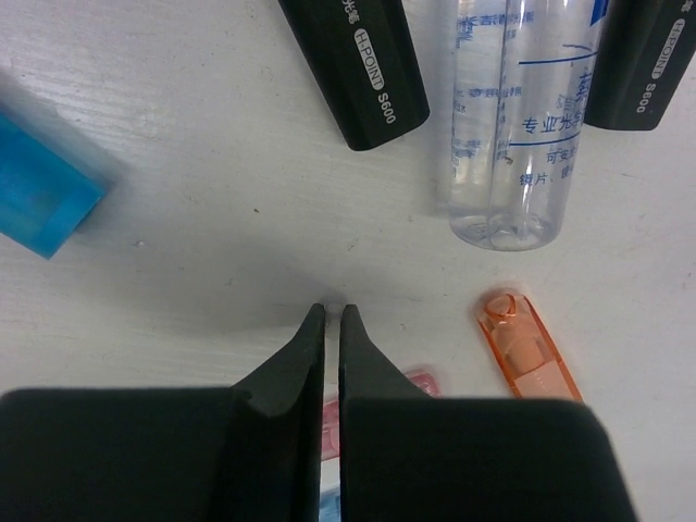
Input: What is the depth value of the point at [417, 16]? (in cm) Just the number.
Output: 10.7
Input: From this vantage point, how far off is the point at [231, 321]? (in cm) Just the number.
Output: 14.7
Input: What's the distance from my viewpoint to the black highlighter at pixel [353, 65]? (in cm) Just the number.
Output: 9.9
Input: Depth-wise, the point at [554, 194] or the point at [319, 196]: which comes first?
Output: point at [554, 194]
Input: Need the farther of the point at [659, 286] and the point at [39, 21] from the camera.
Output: point at [659, 286]
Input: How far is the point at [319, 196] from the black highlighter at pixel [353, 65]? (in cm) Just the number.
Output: 4.1
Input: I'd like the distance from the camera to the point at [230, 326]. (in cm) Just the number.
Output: 14.8
